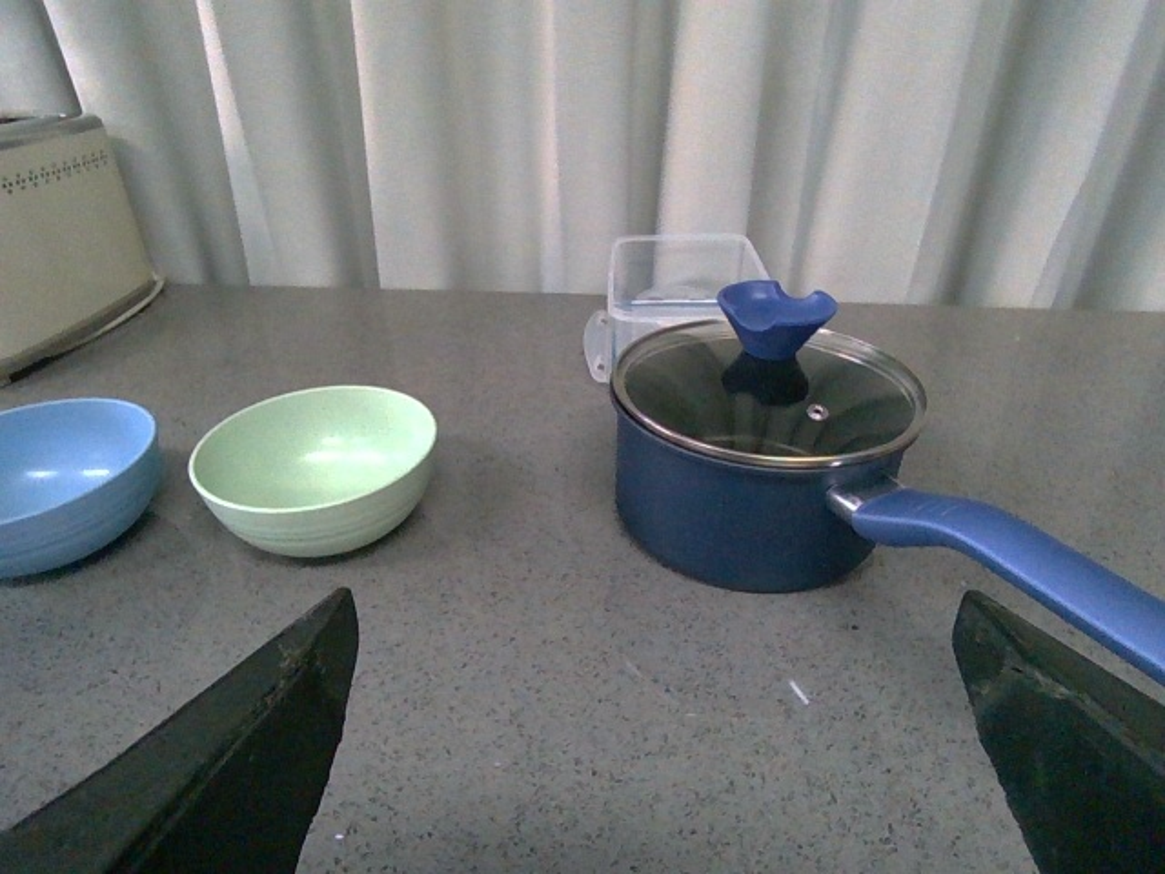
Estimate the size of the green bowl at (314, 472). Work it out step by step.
Actual size ≈ 12.7 cm
Edges: (188, 471), (430, 471)
Apparent size = 430 - 188 = 242 px
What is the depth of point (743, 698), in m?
0.33
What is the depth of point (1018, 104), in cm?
68.3
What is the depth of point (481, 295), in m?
0.76
